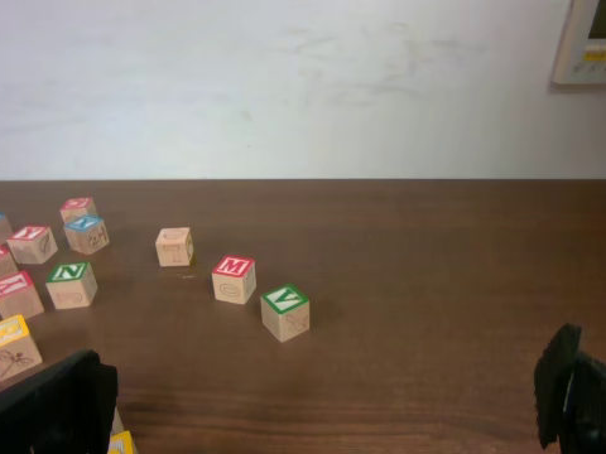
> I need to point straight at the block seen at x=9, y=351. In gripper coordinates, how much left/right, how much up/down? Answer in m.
You'd move 0.220 m to the left and 0.139 m down.
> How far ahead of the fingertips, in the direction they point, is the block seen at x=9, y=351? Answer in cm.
It's 16.2 cm.
